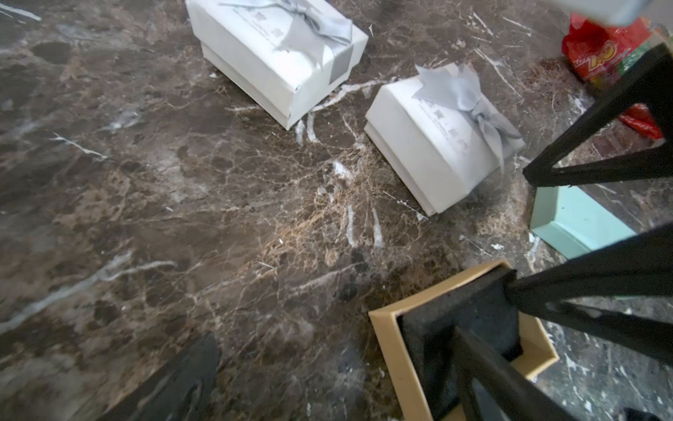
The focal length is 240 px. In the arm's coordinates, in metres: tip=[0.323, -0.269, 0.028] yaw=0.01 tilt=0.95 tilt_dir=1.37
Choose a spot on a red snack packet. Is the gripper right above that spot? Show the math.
Red snack packet: at (596, 51)
Going straight down, the gripper lands at: (322, 340)
Offset right in the picture: about 0.322 m
Offset up in the picture: about 0.283 m
Picture right, in the arm's axes = (cos(yaw), sin(yaw)) = (cos(0.01), sin(0.01)) = (1.000, 0.010)
Picture up, in the arm's axes = (-sin(yaw), cos(yaw)) = (-0.010, 1.000)
Move = offset right * picture right + offset up * picture up = 0.322 * (1.000, 0.010) + 0.283 * (-0.010, 1.000) = (0.319, 0.286) m
New position = tip + move = (0.323, -0.269) + (0.319, 0.286) = (0.642, 0.017) m
Distance to move = sqrt(0.319^2 + 0.286^2) = 0.428 m
Lined up (within 0.02 m)? 0.428 >= 0.02, so no
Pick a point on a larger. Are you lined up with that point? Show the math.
Larger: at (269, 55)
Going straight down, the gripper lands at: (322, 340)
Offset right in the picture: about -0.040 m
Offset up in the picture: about 0.122 m
Picture right, in the arm's axes = (cos(yaw), sin(yaw)) = (cos(0.01), sin(0.01)) = (1.000, 0.010)
Picture up, in the arm's axes = (-sin(yaw), cos(yaw)) = (-0.010, 1.000)
Move = offset right * picture right + offset up * picture up = -0.040 * (1.000, 0.010) + 0.122 * (-0.010, 1.000) = (-0.041, 0.122) m
New position = tip + move = (0.323, -0.269) + (-0.041, 0.122) = (0.282, -0.147) m
Distance to move = sqrt((-0.041)^2 + 0.122^2) = 0.129 m
Lined up (within 0.02 m)? 0.129 >= 0.02, so no
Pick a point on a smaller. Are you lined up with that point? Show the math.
Smaller: at (437, 139)
Going straight down, the gripper lands at: (322, 340)
Offset right in the picture: about 0.052 m
Offset up in the picture: about 0.090 m
Picture right, in the arm's axes = (cos(yaw), sin(yaw)) = (cos(0.01), sin(0.01)) = (1.000, 0.010)
Picture up, in the arm's axes = (-sin(yaw), cos(yaw)) = (-0.010, 1.000)
Move = offset right * picture right + offset up * picture up = 0.052 * (1.000, 0.010) + 0.090 * (-0.010, 1.000) = (0.051, 0.091) m
New position = tip + move = (0.323, -0.269) + (0.051, 0.091) = (0.374, -0.178) m
Distance to move = sqrt(0.051^2 + 0.091^2) = 0.104 m
Lined up (within 0.02 m)? 0.104 >= 0.02, so no
